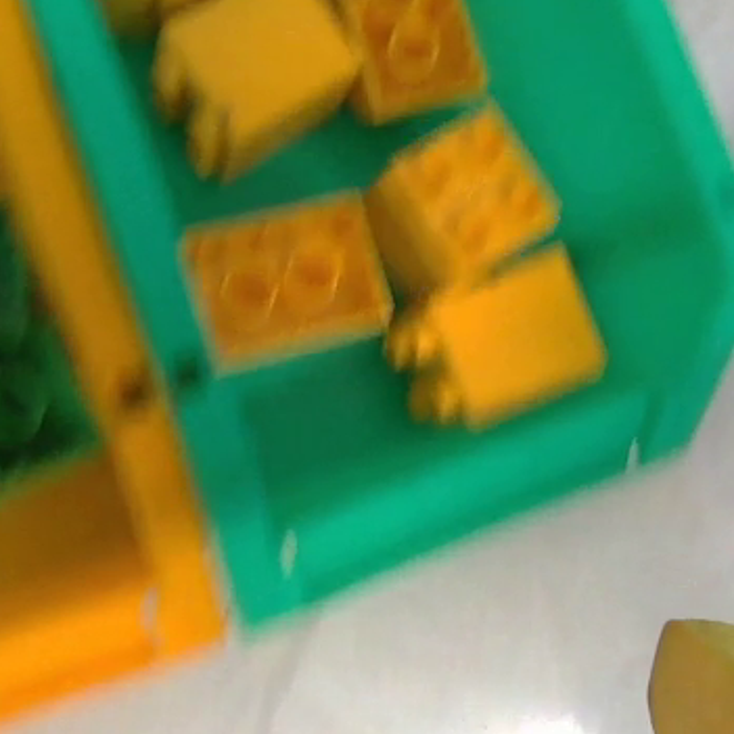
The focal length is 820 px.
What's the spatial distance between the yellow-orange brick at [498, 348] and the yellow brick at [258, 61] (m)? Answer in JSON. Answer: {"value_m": 0.088}
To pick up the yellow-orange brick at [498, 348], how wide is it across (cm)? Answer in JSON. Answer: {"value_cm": 3.2}
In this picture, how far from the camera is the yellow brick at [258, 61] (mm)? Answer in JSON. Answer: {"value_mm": 193}
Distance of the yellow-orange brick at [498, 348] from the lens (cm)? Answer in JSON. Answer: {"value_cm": 19.7}
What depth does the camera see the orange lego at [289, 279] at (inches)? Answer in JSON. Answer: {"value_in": 7.8}
